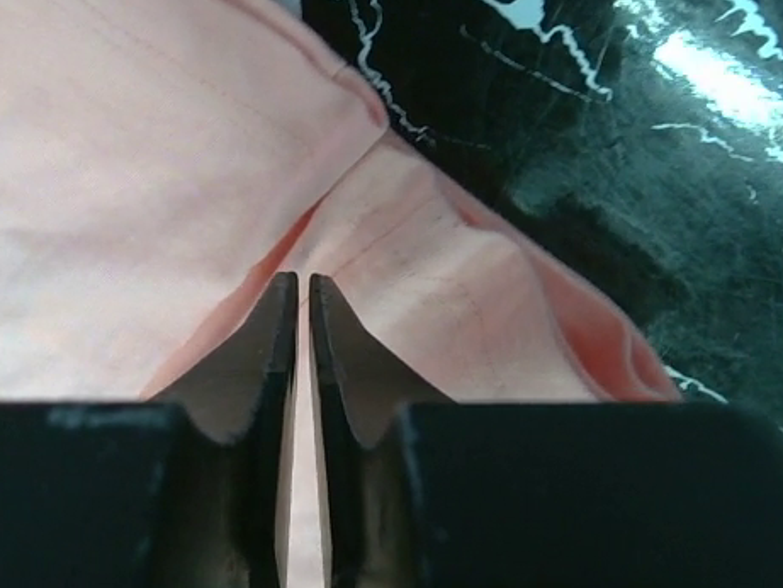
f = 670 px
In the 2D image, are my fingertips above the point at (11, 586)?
Yes.

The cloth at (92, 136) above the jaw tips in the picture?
Yes.

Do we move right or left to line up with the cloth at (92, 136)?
Left.

